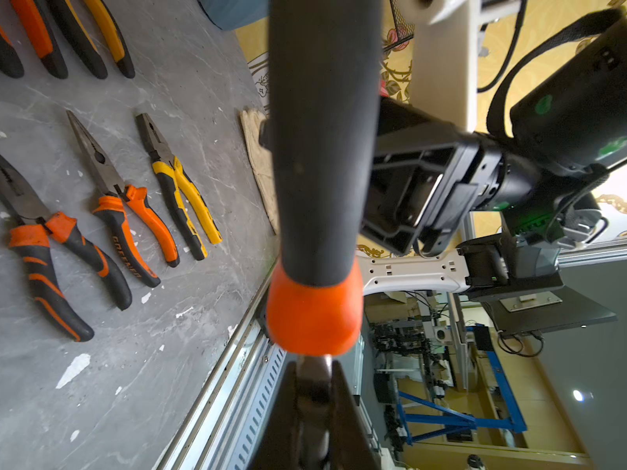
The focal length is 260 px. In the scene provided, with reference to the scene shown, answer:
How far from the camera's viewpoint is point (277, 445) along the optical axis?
0.203ft

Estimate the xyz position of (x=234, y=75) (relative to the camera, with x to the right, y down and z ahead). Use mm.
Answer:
(-161, -302, 519)

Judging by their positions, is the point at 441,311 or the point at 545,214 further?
the point at 441,311

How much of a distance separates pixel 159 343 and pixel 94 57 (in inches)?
11.09

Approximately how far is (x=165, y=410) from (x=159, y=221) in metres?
0.19

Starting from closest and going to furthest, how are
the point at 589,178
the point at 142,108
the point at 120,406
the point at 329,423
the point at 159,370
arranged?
1. the point at 329,423
2. the point at 589,178
3. the point at 120,406
4. the point at 159,370
5. the point at 142,108

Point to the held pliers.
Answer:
[315,195]

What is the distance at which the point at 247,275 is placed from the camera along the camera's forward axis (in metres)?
0.44

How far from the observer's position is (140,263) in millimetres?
257

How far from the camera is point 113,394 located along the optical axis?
23.5 cm

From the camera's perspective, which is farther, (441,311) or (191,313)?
(441,311)

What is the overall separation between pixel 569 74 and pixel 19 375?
40.5 cm

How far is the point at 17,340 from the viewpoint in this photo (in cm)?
18.5

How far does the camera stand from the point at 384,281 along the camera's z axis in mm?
427

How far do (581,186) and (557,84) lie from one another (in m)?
0.07

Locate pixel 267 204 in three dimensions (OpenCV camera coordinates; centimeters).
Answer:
(-9.5, -6.0, 53.6)

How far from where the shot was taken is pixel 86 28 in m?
0.26

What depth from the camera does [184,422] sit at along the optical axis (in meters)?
0.30

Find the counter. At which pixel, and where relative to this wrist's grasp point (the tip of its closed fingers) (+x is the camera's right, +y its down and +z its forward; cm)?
(213, 102), offset (-17.0, -26.2, 34.6)
